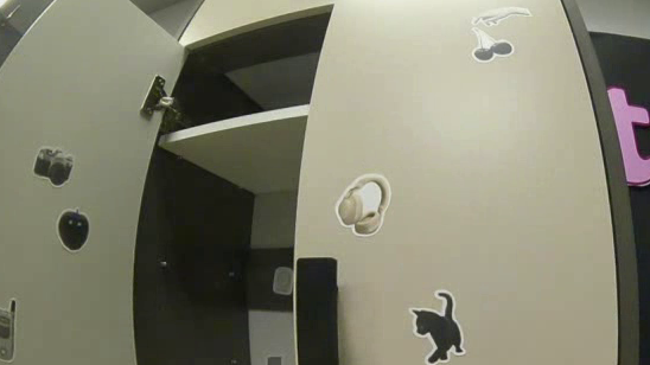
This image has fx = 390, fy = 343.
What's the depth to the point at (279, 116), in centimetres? 39.6 cm
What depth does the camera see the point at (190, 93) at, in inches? 19.4 in
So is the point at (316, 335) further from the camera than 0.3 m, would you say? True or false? false
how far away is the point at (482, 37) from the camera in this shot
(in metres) 0.307 m
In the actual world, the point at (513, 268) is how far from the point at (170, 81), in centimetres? 45.8 cm
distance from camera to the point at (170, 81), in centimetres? 45.2 cm
